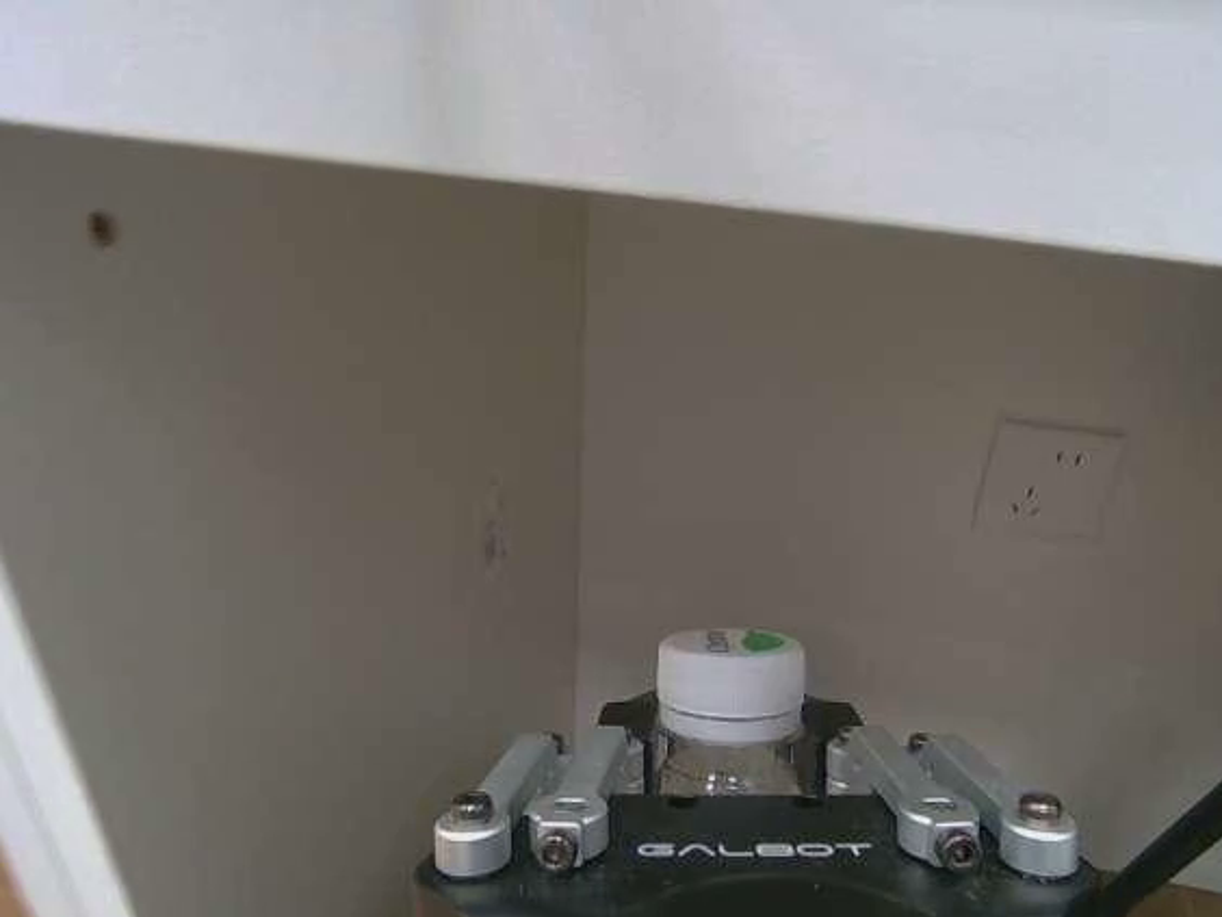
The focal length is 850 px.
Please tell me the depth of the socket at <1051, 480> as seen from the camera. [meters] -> about 0.556 m
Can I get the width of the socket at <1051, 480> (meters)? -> about 0.086 m
